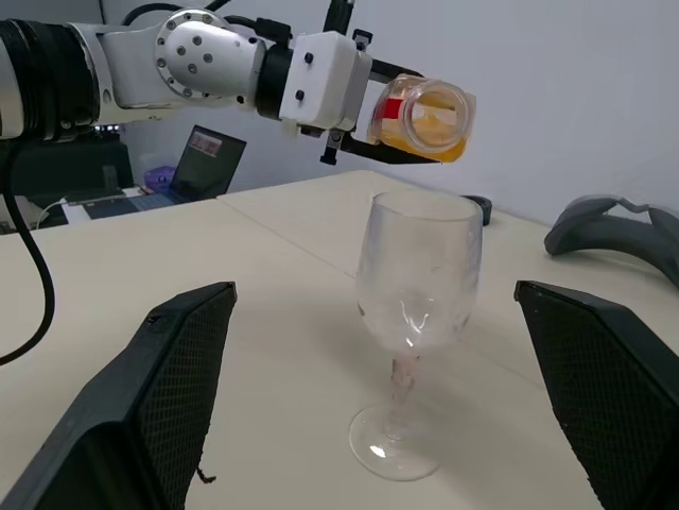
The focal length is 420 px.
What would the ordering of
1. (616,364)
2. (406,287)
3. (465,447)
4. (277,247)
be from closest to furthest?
(616,364)
(406,287)
(465,447)
(277,247)

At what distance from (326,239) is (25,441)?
38.6 cm

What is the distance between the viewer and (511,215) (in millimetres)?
677

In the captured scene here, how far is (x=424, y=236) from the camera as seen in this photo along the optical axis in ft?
0.666

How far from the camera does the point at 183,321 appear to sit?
7.3cm

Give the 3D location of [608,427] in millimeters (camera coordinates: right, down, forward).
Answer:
(46, 29, 70)

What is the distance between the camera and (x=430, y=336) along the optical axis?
0.717 feet

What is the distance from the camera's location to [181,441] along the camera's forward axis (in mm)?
70

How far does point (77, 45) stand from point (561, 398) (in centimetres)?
29.5

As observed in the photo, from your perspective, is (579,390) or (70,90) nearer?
(579,390)

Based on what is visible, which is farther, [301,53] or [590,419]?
[301,53]

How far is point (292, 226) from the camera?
0.612 m

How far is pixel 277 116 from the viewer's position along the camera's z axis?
0.276 metres

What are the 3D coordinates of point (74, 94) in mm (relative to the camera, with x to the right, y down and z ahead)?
(-155, -95, 246)

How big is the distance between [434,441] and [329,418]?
7.4cm

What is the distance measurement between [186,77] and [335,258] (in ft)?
1.015

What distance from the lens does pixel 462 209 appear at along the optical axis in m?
0.213

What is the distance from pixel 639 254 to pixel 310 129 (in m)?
0.477

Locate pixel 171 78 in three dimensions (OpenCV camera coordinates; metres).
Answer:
(-0.100, -0.108, 0.254)

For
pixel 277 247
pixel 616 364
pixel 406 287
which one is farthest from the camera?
pixel 277 247

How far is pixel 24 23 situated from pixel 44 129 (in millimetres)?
55

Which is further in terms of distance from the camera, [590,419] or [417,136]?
[417,136]

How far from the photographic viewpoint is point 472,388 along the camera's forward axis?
1.084 feet
